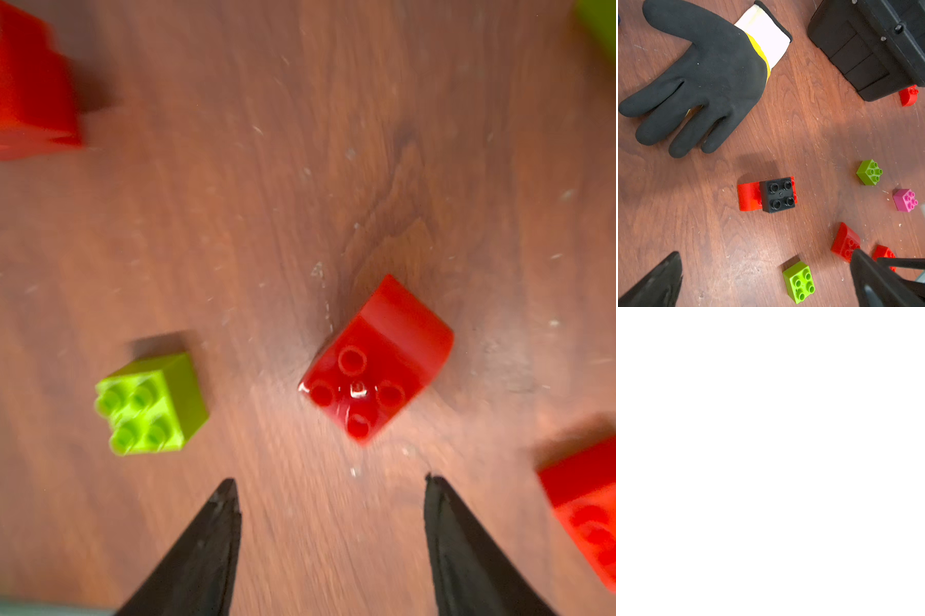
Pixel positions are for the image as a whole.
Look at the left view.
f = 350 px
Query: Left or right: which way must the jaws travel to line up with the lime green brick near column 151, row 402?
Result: Left.
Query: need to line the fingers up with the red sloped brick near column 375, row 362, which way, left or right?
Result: Right.
